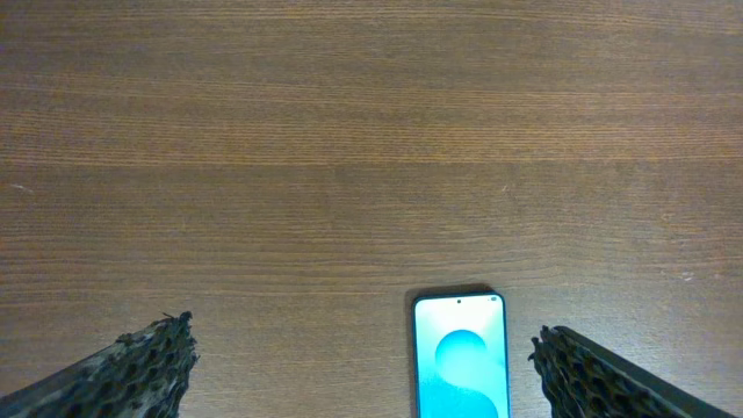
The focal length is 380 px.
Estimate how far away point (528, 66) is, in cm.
32.0
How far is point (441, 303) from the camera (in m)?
0.300
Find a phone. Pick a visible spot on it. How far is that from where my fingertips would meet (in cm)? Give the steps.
Where the fingertips would meet: at (368, 343), depth ≈ 9.5 cm
Phone: at (457, 319), depth ≈ 30.0 cm
Forward = object depth - fingertip depth = 30.0 - 9.5 = 20.5 cm
Right of the fingertips ≈ 6.9 cm
Down from the fingertips ≈ 5.4 cm
Straight-line distance = √(forward² + right² + down²) = √(20.5² + 6.9² + 5.4²) = 22.3 cm
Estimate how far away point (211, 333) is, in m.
0.294
